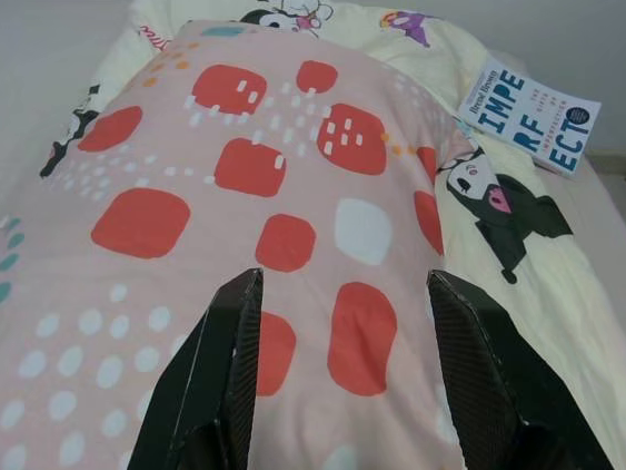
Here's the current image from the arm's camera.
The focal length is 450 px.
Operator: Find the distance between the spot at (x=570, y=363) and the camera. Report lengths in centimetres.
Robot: 43.5 centimetres
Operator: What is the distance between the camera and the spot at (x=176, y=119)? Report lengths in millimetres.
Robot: 366 millimetres
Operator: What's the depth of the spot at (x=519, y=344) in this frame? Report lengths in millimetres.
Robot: 81 millimetres
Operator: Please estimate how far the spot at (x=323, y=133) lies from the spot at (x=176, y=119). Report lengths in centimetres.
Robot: 12.1 centimetres
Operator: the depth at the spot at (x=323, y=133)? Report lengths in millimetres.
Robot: 383 millimetres
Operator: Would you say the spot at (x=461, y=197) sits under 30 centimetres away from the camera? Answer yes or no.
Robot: no
